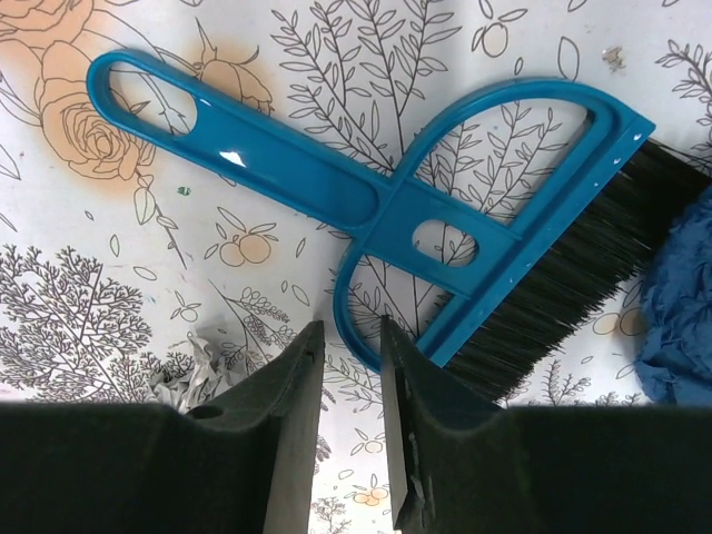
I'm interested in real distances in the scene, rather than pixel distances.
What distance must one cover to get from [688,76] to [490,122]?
0.048 m

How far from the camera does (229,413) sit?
0.231 ft

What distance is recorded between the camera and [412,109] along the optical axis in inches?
4.36

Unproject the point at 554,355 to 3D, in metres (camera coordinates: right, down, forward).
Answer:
(0.072, 0.030, 0.158)

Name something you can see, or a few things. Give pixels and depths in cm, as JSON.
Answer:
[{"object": "blue hand brush", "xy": [367, 200], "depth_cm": 12.2}]

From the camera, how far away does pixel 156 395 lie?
0.164 m

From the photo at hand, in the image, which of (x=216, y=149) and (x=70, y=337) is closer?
(x=216, y=149)

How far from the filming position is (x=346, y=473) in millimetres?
200

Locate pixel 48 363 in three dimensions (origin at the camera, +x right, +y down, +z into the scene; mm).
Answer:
(-115, 34, 162)

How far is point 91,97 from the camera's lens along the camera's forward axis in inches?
4.20

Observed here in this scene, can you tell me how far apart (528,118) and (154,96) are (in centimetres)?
9.6

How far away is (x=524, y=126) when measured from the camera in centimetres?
11.3

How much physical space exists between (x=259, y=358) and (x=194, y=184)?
0.068 metres

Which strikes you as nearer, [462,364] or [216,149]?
[216,149]

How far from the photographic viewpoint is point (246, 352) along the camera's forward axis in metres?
0.158

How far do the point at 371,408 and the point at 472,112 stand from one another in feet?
0.385

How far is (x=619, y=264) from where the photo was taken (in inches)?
5.20

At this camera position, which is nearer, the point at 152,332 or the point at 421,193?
the point at 421,193
